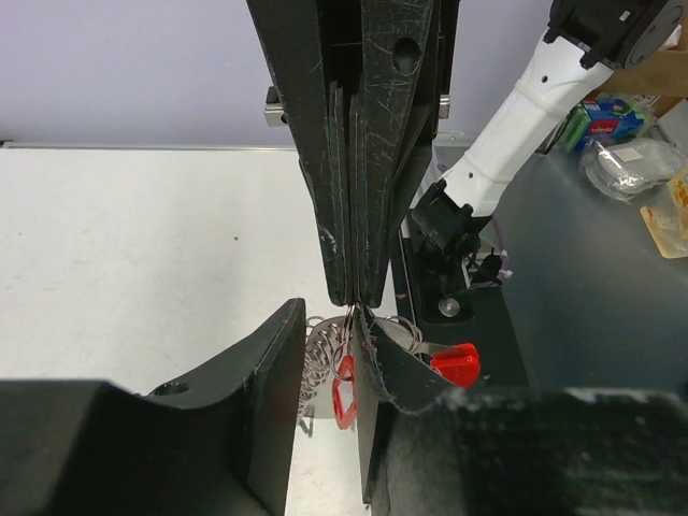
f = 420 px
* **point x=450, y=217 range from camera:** 50.7 centimeters
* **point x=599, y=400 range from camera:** 3.3 centimeters
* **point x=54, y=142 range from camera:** 75.2 centimeters
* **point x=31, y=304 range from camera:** 55.5 centimeters
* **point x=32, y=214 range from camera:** 63.6 centimeters
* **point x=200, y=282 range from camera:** 59.3 centimeters
